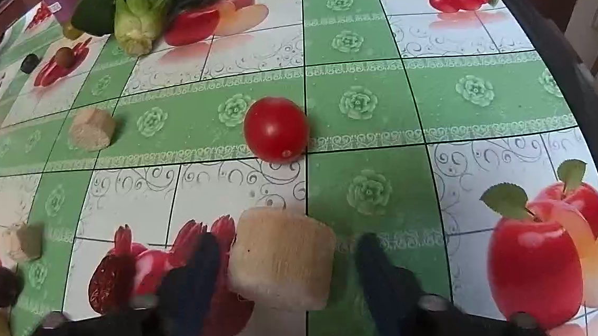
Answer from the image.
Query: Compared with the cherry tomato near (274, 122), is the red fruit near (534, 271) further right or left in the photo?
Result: right
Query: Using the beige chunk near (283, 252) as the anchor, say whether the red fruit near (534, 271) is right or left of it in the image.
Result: right
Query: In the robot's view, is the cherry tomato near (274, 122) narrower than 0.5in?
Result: nope
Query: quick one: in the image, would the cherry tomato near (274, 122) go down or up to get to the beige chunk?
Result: down
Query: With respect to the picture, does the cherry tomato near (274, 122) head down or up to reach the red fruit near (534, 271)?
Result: down
